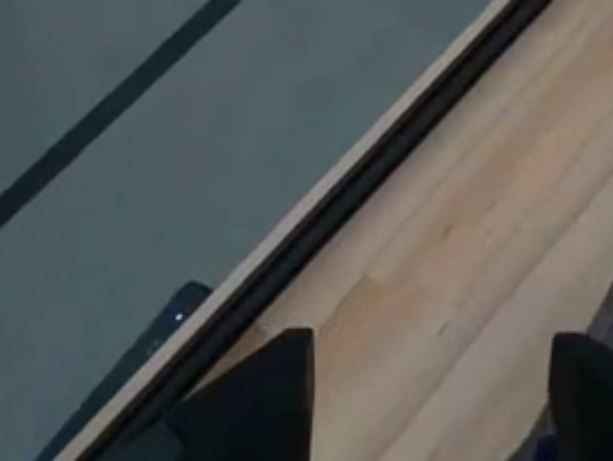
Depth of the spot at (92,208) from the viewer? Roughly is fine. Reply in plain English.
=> From where the picture was taken, the spot at (92,208) is about 171 cm away.
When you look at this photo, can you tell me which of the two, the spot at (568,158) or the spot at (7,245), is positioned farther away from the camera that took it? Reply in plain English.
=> Of the spot at (568,158) and the spot at (7,245), the one farther from the camera is the spot at (7,245).
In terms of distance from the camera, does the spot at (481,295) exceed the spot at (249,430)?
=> yes
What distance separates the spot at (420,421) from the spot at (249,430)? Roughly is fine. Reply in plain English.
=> The segment joining the spot at (420,421) and the spot at (249,430) has a length of 43 cm.
